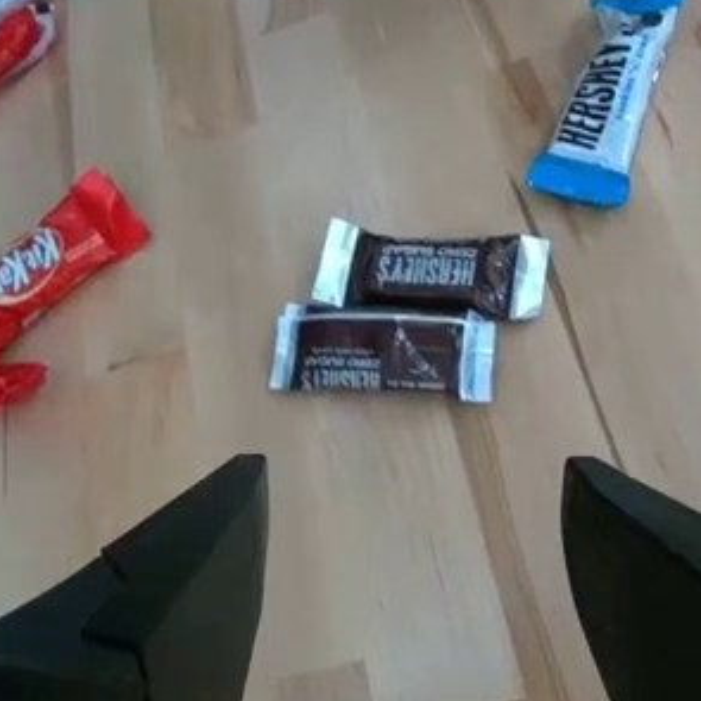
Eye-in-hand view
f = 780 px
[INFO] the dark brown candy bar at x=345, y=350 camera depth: 26 cm
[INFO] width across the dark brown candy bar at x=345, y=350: 3 cm
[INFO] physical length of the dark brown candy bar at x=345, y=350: 7 cm
